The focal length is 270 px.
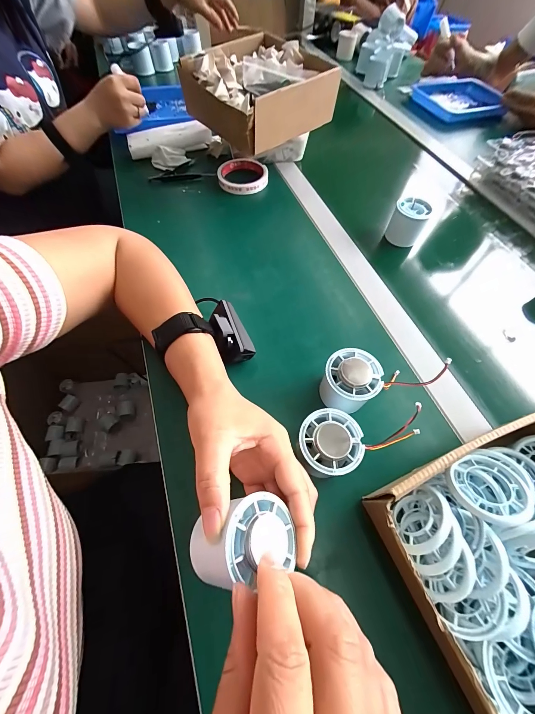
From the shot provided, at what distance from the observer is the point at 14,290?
0.695 feet

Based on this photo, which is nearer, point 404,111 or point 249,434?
point 249,434

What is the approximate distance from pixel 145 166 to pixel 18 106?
8.86 inches

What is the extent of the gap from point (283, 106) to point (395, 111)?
1.805ft

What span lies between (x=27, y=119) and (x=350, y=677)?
2.764ft

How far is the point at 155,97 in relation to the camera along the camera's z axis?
0.634 m

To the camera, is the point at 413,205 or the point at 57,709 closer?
the point at 57,709

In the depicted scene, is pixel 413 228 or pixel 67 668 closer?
pixel 67 668

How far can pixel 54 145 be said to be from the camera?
519mm

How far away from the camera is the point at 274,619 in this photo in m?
0.115

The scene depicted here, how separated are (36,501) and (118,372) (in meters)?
0.947

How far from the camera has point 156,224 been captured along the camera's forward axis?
0.450m

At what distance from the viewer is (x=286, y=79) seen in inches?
16.04

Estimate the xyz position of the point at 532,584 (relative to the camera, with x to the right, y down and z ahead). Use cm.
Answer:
(20.6, 17.7, 21.2)

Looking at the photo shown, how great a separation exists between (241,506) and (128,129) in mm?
712

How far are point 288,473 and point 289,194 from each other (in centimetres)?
47.8

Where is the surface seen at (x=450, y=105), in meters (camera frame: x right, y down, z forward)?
(0.469, -0.645, 0.701)

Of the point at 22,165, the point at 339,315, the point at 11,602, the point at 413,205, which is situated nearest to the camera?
the point at 11,602

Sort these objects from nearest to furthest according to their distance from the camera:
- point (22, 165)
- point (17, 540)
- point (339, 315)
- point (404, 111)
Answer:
point (17, 540)
point (339, 315)
point (22, 165)
point (404, 111)

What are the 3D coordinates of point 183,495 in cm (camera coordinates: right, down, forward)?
(-8.8, 14.5, 28.5)

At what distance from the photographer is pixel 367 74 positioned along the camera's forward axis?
29.39 inches

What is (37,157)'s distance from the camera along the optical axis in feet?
1.629

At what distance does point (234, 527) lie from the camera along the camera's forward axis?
6.44 inches
